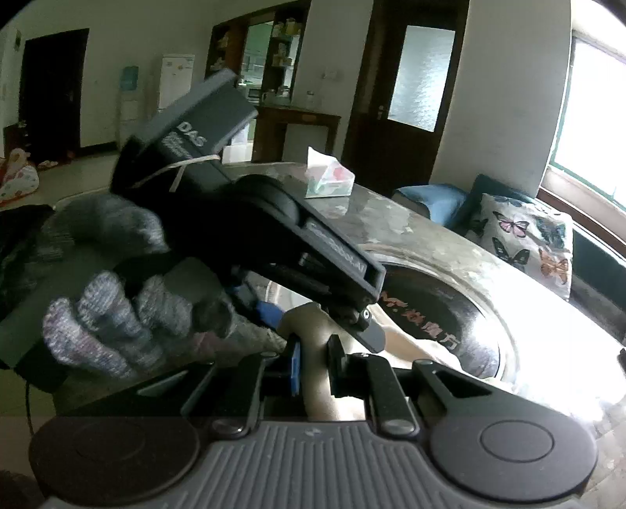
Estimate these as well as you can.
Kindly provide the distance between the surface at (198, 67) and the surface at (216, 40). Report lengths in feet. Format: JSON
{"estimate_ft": 1.8}
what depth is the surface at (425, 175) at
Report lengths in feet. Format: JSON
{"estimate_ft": 6.8}
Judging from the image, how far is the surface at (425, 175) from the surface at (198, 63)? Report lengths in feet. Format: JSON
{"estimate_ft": 12.8}
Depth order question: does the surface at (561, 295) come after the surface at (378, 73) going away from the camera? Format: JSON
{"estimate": false}
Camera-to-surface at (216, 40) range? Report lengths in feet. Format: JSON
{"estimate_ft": 10.9}
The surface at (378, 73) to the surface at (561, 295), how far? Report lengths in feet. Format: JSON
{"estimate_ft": 7.4}
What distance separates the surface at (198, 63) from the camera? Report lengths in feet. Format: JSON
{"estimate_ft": 11.3}
